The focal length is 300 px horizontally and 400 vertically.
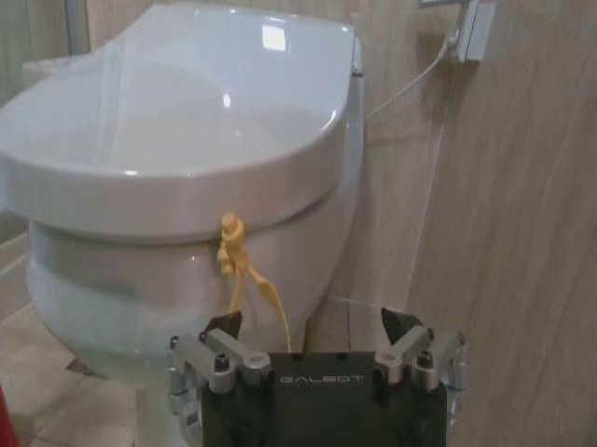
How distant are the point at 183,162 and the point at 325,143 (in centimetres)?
14.6

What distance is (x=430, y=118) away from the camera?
32.79 inches

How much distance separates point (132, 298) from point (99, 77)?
10.14 inches

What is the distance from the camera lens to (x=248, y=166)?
23.1 cm

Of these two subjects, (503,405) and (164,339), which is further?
(503,405)

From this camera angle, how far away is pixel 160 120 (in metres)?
0.284

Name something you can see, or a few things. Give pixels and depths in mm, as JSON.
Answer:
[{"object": "yellow loop tag", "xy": [231, 250], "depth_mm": 226}]

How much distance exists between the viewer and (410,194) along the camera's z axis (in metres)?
0.879

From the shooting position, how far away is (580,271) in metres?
0.348

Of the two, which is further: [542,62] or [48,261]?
[542,62]

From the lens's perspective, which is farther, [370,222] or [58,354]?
[370,222]

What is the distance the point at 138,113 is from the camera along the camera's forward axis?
11.59 inches

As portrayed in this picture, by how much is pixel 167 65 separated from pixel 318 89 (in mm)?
204

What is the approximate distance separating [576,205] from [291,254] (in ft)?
1.172

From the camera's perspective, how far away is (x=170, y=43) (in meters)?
0.462

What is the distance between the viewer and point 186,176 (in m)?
0.203

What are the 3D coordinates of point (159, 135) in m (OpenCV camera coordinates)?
(-0.119, -0.057, 0.253)

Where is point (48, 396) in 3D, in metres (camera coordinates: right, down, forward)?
(-0.481, 0.244, 0.570)
